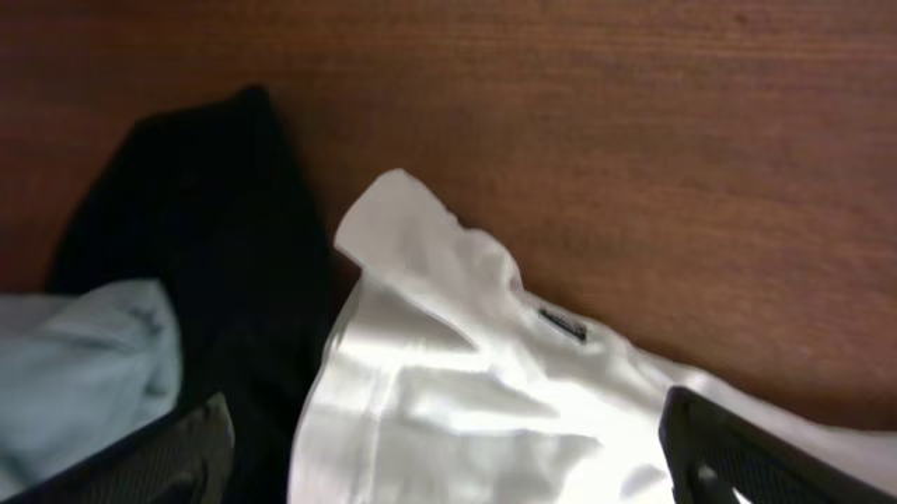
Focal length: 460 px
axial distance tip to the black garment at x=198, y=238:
7.5 cm.
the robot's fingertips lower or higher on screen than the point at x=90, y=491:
Higher.
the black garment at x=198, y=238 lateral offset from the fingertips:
Left 8.9 cm.
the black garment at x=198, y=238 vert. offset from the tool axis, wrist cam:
Up 0.6 cm.
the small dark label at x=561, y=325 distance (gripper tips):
7.1 cm.
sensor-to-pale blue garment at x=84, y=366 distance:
13.5 cm.
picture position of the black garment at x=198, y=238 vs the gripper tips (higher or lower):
Higher.
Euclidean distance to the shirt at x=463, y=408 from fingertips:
6.1 cm.
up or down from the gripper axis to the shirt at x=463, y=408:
Down.
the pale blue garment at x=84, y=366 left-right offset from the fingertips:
Left 10.9 cm.
